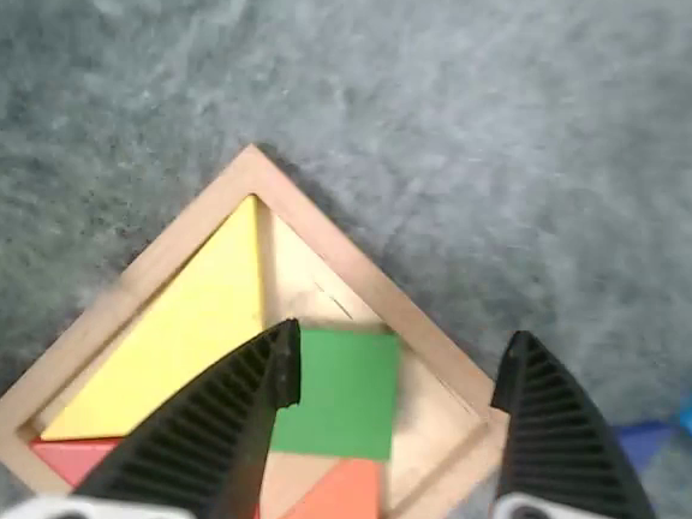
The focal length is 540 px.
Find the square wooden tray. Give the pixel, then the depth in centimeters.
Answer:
(346, 255), 15.8 centimeters

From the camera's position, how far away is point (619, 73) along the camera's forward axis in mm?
160

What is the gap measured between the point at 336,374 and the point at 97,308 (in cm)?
7.3

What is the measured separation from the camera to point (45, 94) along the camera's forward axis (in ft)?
0.516

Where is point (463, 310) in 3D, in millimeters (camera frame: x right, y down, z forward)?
(36, 16, 169)

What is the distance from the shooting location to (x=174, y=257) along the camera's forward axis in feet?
0.517

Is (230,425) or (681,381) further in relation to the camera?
(681,381)

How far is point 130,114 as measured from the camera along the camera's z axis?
0.522 ft

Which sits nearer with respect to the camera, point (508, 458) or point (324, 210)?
point (508, 458)

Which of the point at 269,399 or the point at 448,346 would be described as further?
the point at 448,346

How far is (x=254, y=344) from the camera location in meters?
0.115

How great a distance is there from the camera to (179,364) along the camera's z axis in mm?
160

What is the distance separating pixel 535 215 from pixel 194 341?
109 mm

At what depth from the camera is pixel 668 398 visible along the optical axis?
0.173 meters

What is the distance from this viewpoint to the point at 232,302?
0.159 meters

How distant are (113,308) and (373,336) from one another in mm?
77

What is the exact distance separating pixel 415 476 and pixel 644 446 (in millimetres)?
71

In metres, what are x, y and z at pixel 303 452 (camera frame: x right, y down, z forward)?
(-0.013, 0.057, 0.161)
